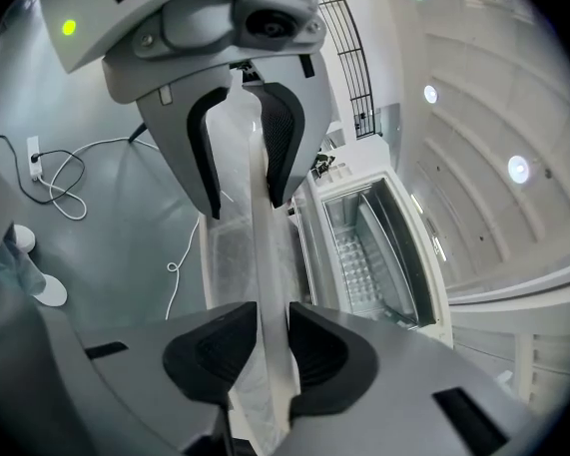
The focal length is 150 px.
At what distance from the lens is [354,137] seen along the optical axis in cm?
467.2

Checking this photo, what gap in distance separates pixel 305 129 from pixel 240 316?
0.12 m

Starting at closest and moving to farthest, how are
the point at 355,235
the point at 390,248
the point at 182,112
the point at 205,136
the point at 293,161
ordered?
the point at 182,112 → the point at 205,136 → the point at 293,161 → the point at 390,248 → the point at 355,235

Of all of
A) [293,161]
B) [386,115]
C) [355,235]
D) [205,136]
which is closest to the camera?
[205,136]

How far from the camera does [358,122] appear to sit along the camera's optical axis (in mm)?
4423

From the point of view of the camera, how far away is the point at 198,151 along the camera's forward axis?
0.07 metres

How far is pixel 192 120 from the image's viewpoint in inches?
2.44

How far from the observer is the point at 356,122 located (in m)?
4.44

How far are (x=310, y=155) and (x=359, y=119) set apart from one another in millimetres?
6181

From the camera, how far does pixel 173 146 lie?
0.218 ft

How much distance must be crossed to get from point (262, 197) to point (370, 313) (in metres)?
0.49

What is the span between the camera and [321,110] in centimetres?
7.8

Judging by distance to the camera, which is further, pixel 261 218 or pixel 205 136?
pixel 261 218

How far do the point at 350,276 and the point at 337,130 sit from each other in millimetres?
5750

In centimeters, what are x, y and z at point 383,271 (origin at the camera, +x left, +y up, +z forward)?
(-24.9, -10.9, 34.0)

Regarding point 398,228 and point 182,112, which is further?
point 398,228

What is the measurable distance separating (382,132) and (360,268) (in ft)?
22.18

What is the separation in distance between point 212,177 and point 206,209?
0.092 ft

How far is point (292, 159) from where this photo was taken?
0.10 metres

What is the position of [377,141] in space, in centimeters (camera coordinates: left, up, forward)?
(-309.0, 283.5, 421.6)

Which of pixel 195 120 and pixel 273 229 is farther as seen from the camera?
pixel 273 229

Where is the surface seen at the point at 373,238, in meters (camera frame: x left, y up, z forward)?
(-0.207, -0.025, 0.328)

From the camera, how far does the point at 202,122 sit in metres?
0.07
